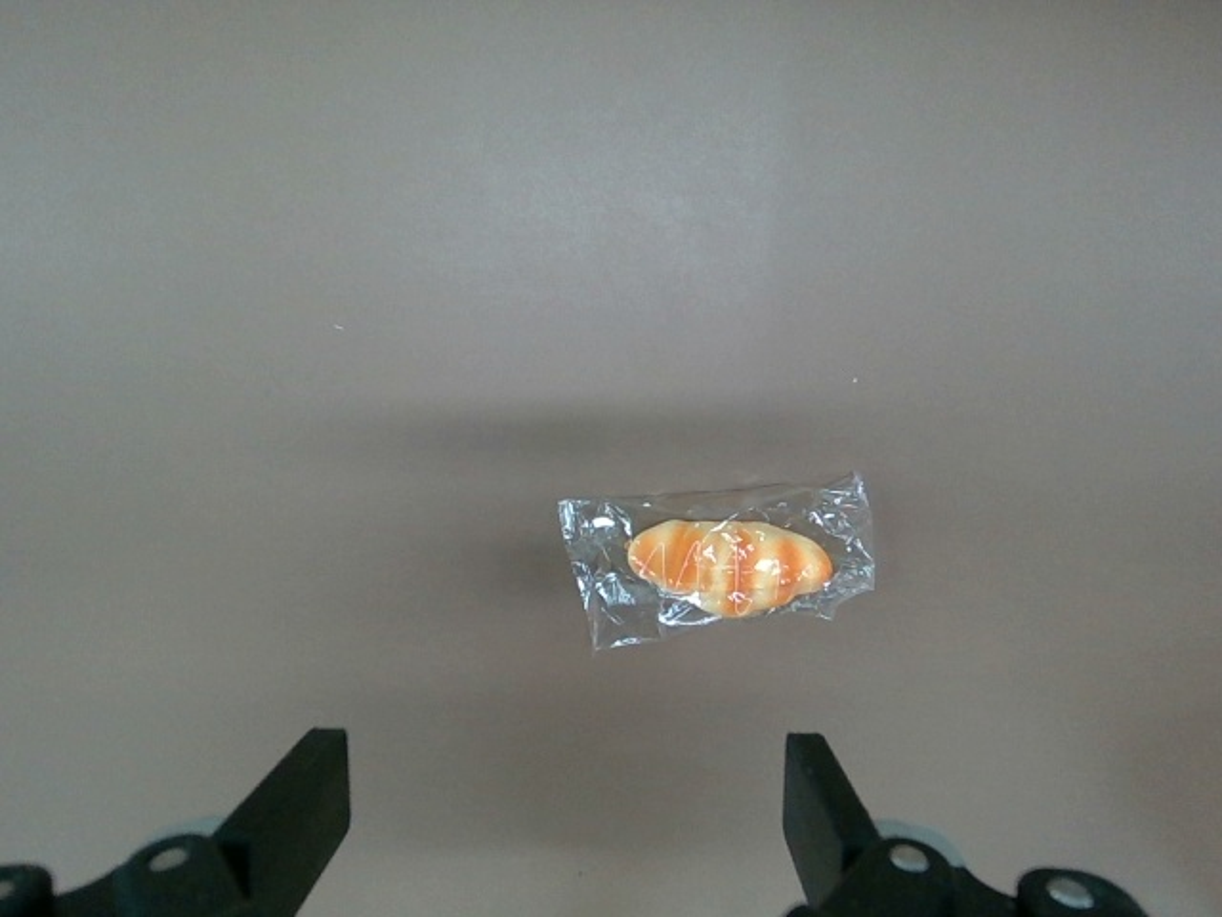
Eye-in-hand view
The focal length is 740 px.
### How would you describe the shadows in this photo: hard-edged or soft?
Soft and blurry

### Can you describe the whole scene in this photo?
A small croissant-like item in a clear plastic wrapper lies on a plain grayish surface. Two black gripper fingers reach in from the bottom edge, one on each side. The rest of the surface is almost empty, with some soft shadows and a few tiny specks.

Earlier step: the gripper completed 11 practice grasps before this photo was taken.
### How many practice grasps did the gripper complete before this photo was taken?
It completed 11 practice grasps.

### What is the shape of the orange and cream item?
It is elongated, wider in the middle and tapering toward rounded ends.

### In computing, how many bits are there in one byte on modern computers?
Eight bits

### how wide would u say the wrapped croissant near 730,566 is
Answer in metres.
0.081 metres.

